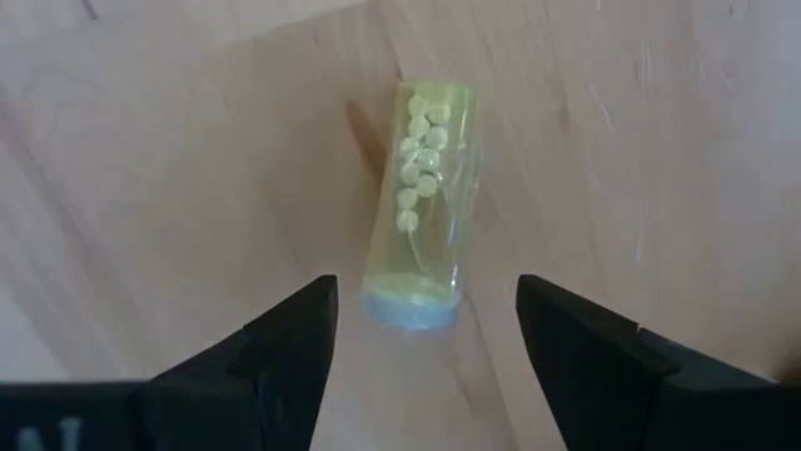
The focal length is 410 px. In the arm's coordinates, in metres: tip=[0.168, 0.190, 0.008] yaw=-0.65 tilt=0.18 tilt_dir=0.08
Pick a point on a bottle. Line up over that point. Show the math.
Bottle: pixel (422, 202)
Going straight down, the gripper lands at: (435, 284)
Error right in the picture ≈ -0.003 m
Error up in the picture ≈ 0.023 m
Picture right, in the arm's axes = (cos(yaw), sin(yaw)) = (cos(-0.65), sin(-0.65)) = (0.796, -0.605)
Picture up, in the arm's axes = (-sin(yaw), cos(yaw)) = (0.605, 0.796)
Move = error right · picture right + error up · picture up = -0.003 · (0.796, -0.605) + 0.023 · (0.605, 0.796) = (0.012, 0.020) m
Goal = tip + move = (0.168, 0.190) + (0.012, 0.020) = (0.180, 0.210) m
Length of the move = √(0.012² + 0.020²) = 0.023 m
Already lined up (within 0.02 m)? 0.023 ≥ 0.02, so no
